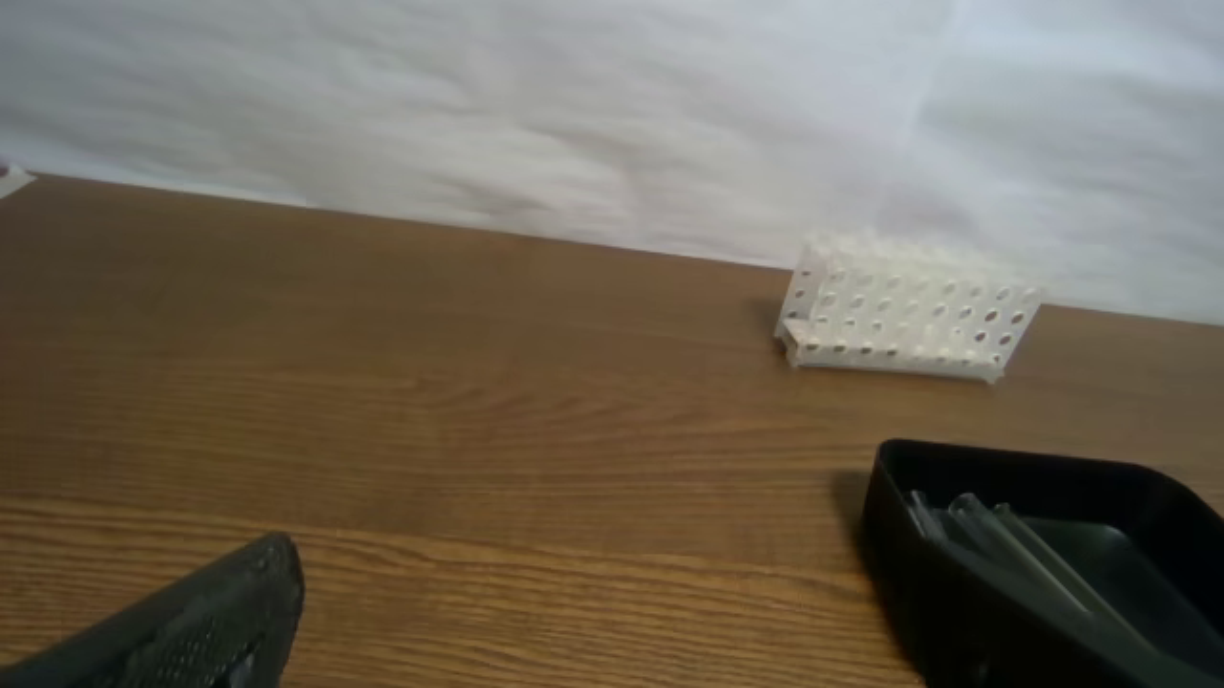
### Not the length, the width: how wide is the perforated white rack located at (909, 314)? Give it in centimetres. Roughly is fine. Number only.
10

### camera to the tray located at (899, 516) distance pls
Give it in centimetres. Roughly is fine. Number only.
31

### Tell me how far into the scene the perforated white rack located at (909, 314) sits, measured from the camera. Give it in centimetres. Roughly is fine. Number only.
46

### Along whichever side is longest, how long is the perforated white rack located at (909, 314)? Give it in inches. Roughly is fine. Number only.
7

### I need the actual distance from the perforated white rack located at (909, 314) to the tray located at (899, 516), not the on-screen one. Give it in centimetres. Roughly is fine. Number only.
21

